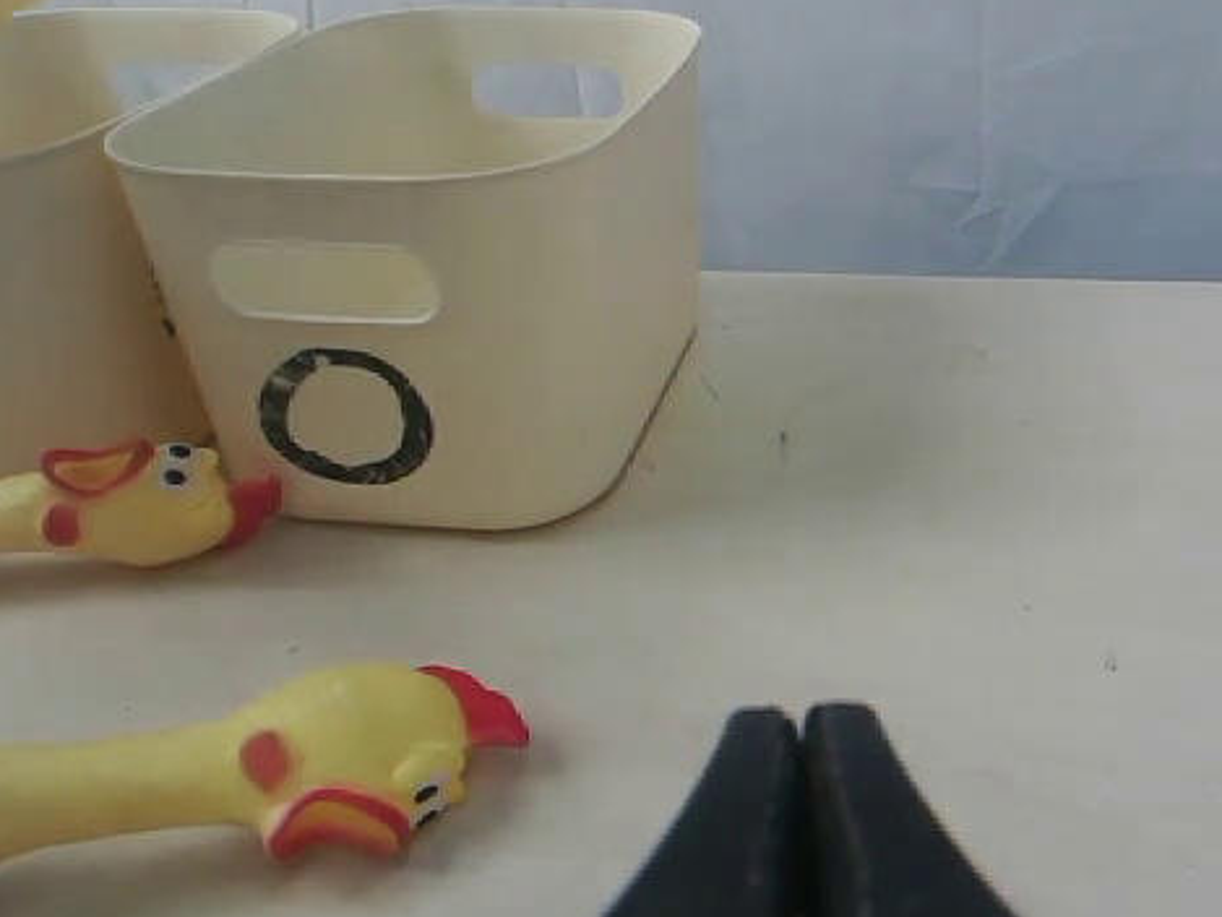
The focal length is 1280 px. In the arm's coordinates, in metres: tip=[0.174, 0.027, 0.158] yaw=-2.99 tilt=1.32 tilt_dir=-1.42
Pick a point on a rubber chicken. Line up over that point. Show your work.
Rubber chicken: at (136, 504)
Where the gripper would land: below the image
Gap right in the image ≈ -0.227 m
Gap up in the image ≈ 0.278 m
Image right, in the arm's axes = (cos(yaw), sin(yaw)) = (cos(-2.99), sin(-2.99)) = (-0.989, -0.151)
Image up, in the arm's axes = (-sin(yaw), cos(yaw)) = (0.151, -0.989)
Move = gap right × image right + gap up × image up = -0.227 × (-0.989, -0.151) + 0.278 × (0.151, -0.989) = (0.266, -0.241) m
Goal = tip + move = (0.174, 0.027) + (0.266, -0.241) = (0.440, -0.214) m
Distance to move = √(0.266² + (-0.241)²) = 0.359 m
Lined up before the move (within 0.02 m)? 0.359 ≥ 0.02, so no
